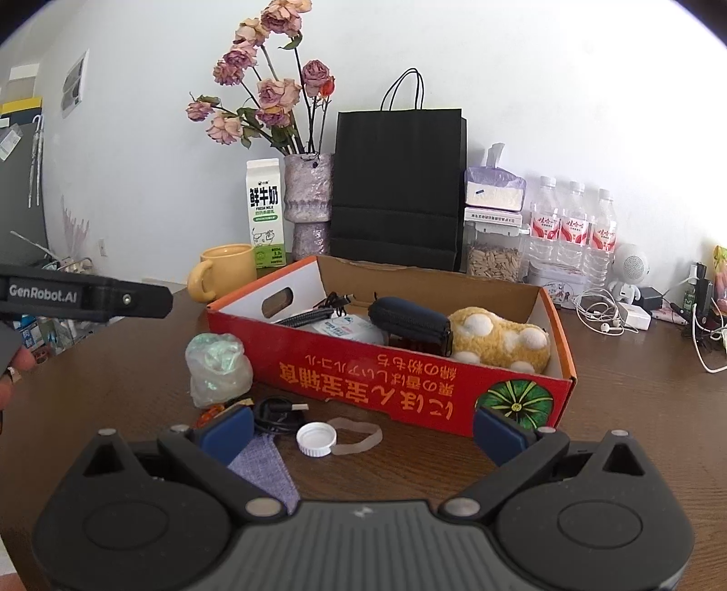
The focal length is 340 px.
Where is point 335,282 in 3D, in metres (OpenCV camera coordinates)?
(-0.044, -0.069, 0.500)

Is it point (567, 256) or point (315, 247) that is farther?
point (315, 247)

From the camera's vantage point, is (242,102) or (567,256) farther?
(242,102)

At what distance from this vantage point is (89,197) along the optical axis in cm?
119.3

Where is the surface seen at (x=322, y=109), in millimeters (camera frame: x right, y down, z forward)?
(-98, -510, 664)

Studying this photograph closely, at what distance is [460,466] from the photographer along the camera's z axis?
228mm

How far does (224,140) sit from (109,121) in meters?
1.083

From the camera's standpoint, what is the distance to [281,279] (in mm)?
420

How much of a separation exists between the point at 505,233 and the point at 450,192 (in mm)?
120

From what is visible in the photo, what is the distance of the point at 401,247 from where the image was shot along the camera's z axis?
62.5 centimetres

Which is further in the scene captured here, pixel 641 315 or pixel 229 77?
pixel 229 77

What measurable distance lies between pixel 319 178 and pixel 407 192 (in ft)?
0.609

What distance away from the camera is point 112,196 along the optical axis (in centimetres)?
110.1

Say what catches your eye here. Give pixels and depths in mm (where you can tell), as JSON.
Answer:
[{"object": "white bottle cap", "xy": [316, 439], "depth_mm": 245}, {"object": "purple cloth", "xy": [266, 471], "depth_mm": 215}, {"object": "dark zip case", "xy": [410, 318], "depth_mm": 273}, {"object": "crumpled pale plastic bag", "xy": [218, 368], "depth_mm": 256}, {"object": "yellow plush toy", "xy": [499, 341], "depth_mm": 271}, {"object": "black cable", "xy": [277, 411]}]

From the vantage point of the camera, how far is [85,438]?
220 millimetres

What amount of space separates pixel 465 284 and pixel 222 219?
0.779 meters

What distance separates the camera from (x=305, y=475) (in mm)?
221

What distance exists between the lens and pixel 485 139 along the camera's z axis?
0.576m
